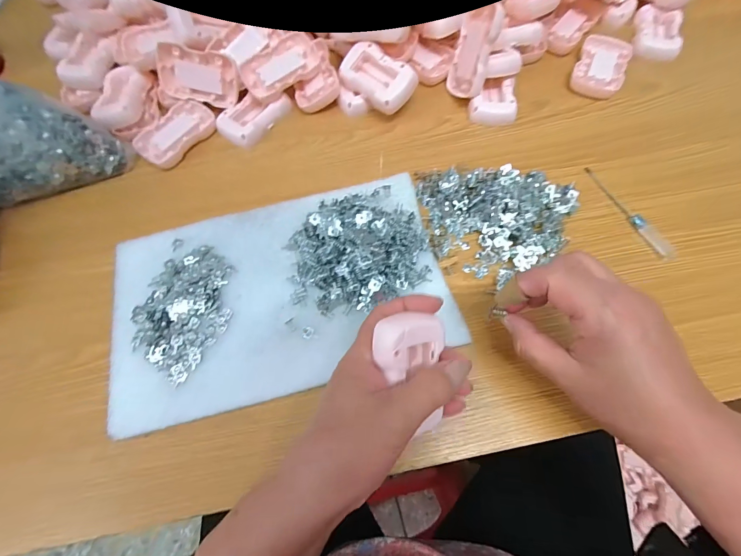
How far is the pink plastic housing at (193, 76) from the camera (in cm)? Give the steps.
Edges: (156, 68), (241, 85)
Real size across the view ≈ 9.8 cm
Size in pixels = √((241 − 156)² + (85 − 68)²) = 87 px
Focal length ≈ 340 px
Distance from the camera = focal length × real size / size in pixels = 340 × 9.8 / 87 = 38.3 cm
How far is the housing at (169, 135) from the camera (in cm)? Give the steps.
Edges: (145, 160), (206, 106)
Real size across the view ≈ 9.5 cm
Size in pixels = √((206 − 145)² + (160 − 106)²) = 81 px
Distance from the camera = focal length × real size / size in pixels = 340 × 9.5 / 81 = 39.9 cm
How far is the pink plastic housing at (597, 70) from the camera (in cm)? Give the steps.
Edges: (611, 36), (590, 97)
Real size across the view ≈ 7.8 cm
Size in pixels = √((611 − 590)² + (97 − 36)²) = 65 px
Distance from the camera = focal length × real size / size in pixels = 340 × 7.8 / 65 = 40.8 cm
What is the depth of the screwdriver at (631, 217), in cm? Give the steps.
Edges: (584, 169), (672, 257)
Real size across the view ≈ 12.4 cm
Size in pixels = √((672 − 584)² + (257 − 169)²) = 124 px
Distance from the camera = focal length × real size / size in pixels = 340 × 12.4 / 124 = 34.0 cm
